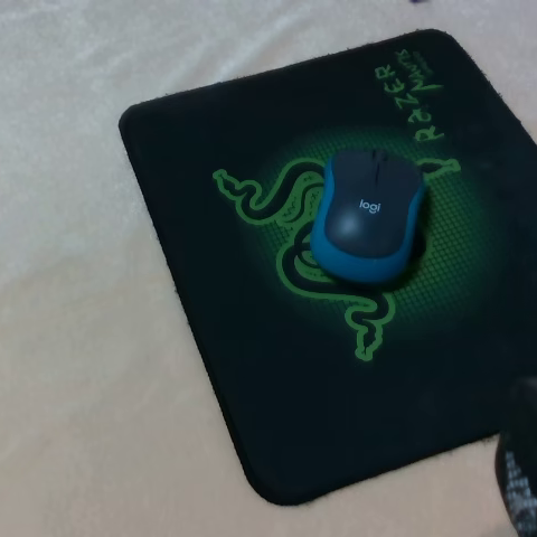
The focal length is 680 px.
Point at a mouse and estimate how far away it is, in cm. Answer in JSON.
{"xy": [365, 223], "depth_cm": 36.7}
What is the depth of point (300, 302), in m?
0.382
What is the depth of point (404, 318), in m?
0.375
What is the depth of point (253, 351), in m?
0.368
